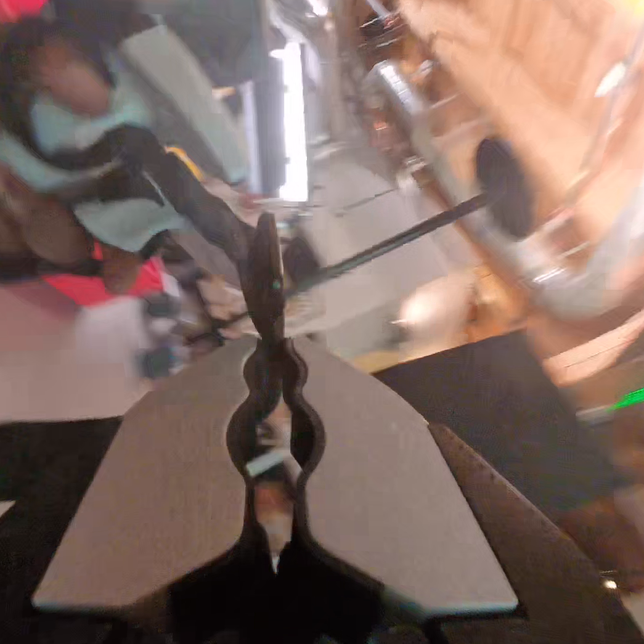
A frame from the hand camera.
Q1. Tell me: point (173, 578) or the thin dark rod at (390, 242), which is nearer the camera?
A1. Point (173, 578).

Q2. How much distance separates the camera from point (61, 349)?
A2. About 48.8 cm.

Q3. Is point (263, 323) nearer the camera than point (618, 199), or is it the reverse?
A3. Point (263, 323).

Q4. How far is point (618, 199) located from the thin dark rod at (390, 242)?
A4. About 234.7 cm.

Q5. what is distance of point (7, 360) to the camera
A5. About 38.6 cm.

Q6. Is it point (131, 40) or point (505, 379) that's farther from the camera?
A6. Point (505, 379).

